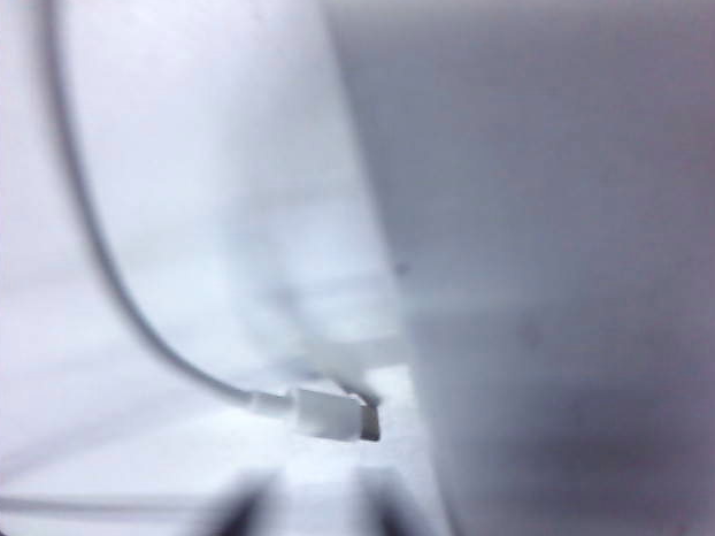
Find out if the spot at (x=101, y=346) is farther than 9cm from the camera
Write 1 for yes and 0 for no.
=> 1
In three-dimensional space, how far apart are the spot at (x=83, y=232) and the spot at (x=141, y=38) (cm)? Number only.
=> 4.2
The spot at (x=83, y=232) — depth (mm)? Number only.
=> 111
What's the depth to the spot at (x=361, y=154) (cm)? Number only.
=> 9.6
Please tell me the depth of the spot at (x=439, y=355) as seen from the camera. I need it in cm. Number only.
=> 11.2
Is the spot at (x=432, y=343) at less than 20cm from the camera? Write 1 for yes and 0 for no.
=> 1
